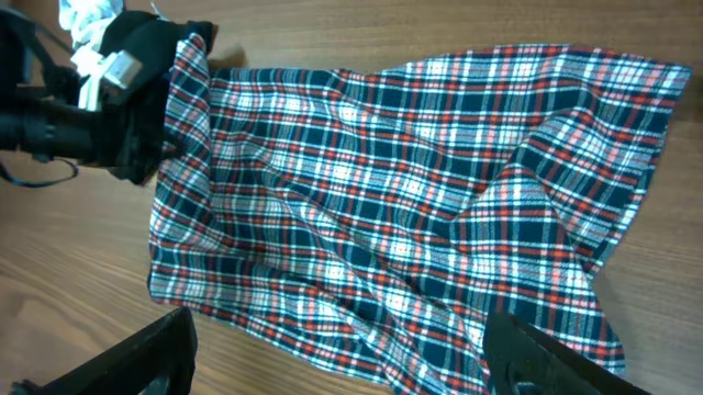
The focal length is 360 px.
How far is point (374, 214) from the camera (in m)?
0.403
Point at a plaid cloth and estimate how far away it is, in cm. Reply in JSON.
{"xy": [393, 202], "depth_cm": 39.6}
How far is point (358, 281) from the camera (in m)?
0.392
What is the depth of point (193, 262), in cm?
43.6
